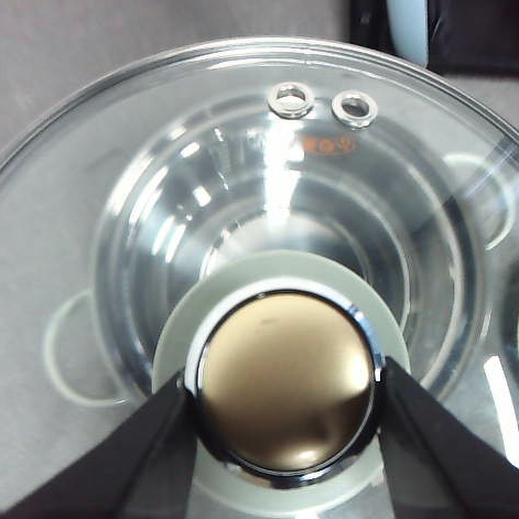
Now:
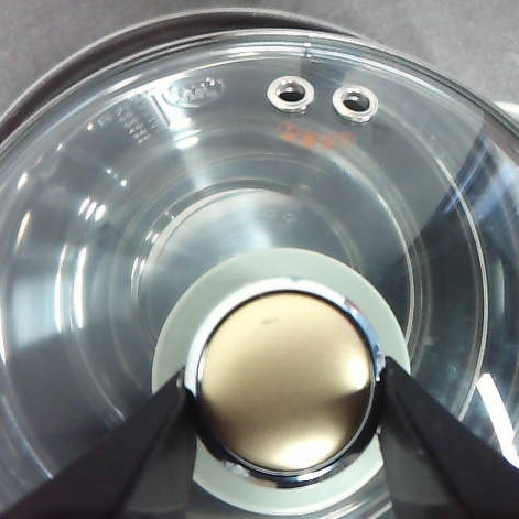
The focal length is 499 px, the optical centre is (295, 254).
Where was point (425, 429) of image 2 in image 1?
on the gripper
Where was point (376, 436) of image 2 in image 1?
moved
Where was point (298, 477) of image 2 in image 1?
moved
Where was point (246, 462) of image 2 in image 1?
moved
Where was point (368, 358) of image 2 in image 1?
moved
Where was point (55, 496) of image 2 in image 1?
on the gripper
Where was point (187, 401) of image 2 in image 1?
on the gripper
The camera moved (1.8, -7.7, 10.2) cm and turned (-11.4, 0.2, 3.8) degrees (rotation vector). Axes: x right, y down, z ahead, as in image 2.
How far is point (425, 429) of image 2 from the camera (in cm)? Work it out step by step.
Same point in image 1: it moves with the camera, so can't triangulate
Depth by eye ~ 9.2 cm
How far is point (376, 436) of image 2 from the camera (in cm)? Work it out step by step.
Same point in image 1: it moved, so can't triangulate
Depth by eye ~ 11.9 cm
